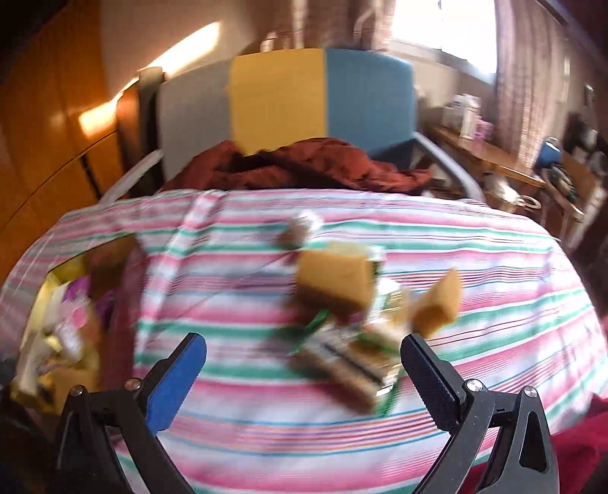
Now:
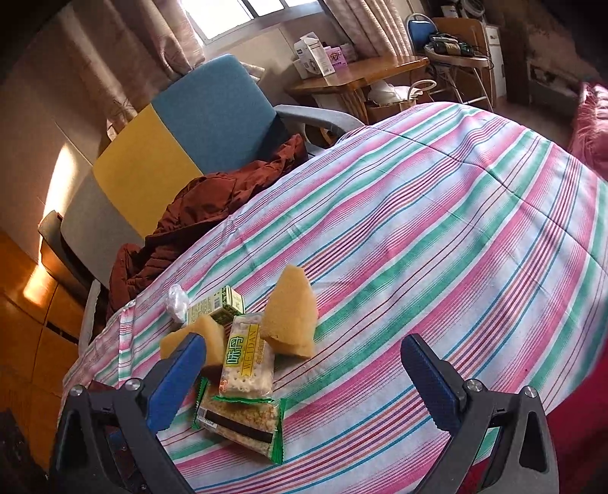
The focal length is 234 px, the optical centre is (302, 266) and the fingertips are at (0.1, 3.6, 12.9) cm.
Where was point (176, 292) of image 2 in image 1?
[314, 218]
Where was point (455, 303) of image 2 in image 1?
[514, 354]
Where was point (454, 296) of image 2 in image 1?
[515, 350]
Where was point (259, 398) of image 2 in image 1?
[395, 350]
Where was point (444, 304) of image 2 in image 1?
[509, 351]
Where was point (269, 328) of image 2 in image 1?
[442, 303]
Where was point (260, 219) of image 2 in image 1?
[404, 215]
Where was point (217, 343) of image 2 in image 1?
[364, 286]
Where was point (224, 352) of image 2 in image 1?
[369, 297]
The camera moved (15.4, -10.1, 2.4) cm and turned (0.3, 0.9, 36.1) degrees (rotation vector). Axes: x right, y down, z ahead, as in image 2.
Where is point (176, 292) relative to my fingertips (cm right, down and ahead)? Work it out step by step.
In image 1: (314, 218)
Lens distortion: too large to triangulate
Estimated depth: about 30.1 cm
Right of the camera: about -18.3 cm
Down from the camera: about 3.7 cm
From the fingertips = (right, down, depth) - fingertips = (-18.3, 3.7, 30.1) - (0.1, 3.6, 12.9) = (-18.4, 0.1, 17.2) cm
Between the fingers? no
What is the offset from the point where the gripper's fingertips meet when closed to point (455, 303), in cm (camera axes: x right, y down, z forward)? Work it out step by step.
In image 1: (514, 354)
Lens distortion: too large to triangulate
Estimated depth: about 17.4 cm
Right of the camera: about 13.5 cm
Down from the camera: about 3.3 cm
From the fingertips = (right, down, depth) - fingertips = (13.5, 3.3, 17.4) - (0.1, 3.6, 12.9) = (13.4, -0.3, 4.5) cm
Between the fingers? no
